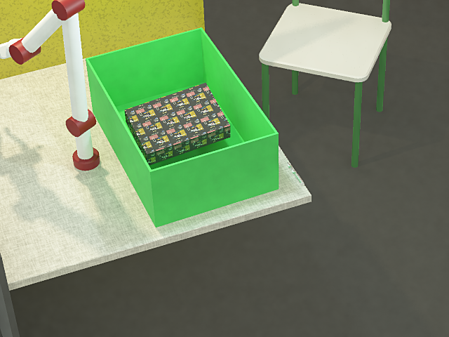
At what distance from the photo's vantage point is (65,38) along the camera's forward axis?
337.8cm

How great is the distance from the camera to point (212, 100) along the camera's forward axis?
12.203 feet

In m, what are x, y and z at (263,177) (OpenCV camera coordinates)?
(0.117, 0.028, 3.550)

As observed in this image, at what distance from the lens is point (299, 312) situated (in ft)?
13.88

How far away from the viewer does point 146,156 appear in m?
3.61

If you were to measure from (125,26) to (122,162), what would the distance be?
64.7cm

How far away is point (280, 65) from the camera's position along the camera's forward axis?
4596 millimetres

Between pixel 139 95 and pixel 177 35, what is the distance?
0.24 meters

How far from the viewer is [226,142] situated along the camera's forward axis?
377.4cm

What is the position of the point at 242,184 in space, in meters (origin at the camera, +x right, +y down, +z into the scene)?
(0.053, 0.047, 3.531)

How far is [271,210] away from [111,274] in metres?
1.05

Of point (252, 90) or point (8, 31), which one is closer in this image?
point (8, 31)

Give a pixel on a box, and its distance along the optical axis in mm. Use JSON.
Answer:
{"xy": [177, 123], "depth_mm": 3663}

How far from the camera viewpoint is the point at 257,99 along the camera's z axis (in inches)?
203.25

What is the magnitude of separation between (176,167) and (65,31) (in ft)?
1.63

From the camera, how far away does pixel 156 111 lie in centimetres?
369.4

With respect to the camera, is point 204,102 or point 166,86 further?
point 166,86
